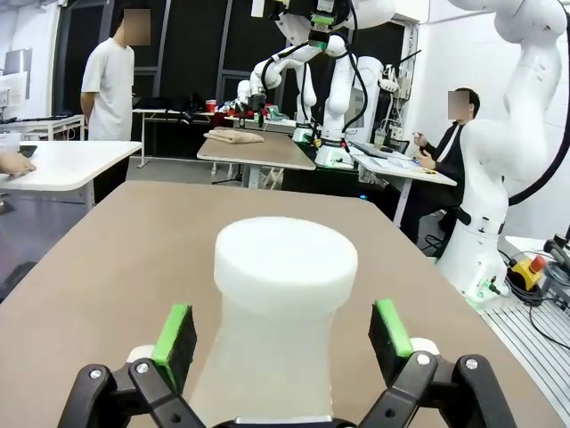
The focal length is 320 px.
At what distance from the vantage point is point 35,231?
2.075m

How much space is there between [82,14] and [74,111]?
1.692m

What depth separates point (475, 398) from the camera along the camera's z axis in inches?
3.08

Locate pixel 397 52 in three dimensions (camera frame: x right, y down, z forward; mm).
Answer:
(1780, -2608, 4356)

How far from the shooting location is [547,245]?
78.6 centimetres

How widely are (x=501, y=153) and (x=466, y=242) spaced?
0.684ft

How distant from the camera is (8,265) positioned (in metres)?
1.596

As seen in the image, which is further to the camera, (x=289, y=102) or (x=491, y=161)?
(x=289, y=102)

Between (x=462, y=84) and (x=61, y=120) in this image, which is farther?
(x=462, y=84)

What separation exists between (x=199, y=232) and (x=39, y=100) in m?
5.702

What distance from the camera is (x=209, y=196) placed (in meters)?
0.658

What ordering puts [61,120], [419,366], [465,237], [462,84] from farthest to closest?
[462,84]
[61,120]
[465,237]
[419,366]

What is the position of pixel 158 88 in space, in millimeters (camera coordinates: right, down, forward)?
(-1873, -1942, 4286)

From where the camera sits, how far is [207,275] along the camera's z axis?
0.391 m

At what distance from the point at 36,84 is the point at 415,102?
6.140 meters

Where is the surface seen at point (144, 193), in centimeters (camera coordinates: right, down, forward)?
(-29.5, -5.5, 63.9)

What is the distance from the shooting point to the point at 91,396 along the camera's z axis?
0.079 meters

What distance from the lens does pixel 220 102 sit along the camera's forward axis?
4.506m

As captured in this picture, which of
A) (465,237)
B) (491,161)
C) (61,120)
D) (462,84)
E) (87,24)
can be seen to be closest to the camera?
(491,161)

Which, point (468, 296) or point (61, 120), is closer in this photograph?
point (468, 296)

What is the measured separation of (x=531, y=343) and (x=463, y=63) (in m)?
3.758

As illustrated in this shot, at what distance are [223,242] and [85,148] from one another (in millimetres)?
1160

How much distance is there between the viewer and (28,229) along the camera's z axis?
2.081 meters
